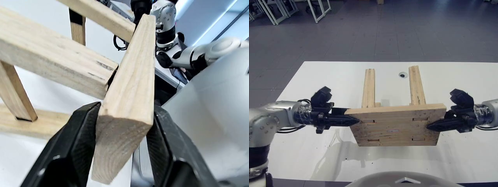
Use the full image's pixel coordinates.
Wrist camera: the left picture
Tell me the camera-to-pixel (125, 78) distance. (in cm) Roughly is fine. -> 8
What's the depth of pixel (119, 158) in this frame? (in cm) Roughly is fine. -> 9
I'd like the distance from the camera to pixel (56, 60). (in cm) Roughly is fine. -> 7
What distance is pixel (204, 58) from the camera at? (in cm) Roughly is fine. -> 32
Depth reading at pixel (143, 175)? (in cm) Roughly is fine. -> 26
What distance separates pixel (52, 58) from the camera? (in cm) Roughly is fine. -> 7
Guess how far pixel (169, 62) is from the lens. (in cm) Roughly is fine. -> 41
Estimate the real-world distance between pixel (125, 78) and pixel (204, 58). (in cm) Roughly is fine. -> 34
